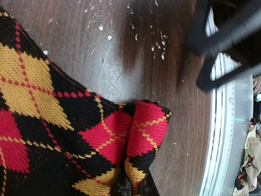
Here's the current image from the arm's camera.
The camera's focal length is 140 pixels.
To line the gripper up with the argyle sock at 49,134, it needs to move 0.045 metres left.
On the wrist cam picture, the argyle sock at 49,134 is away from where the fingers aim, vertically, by 0.046 metres up.
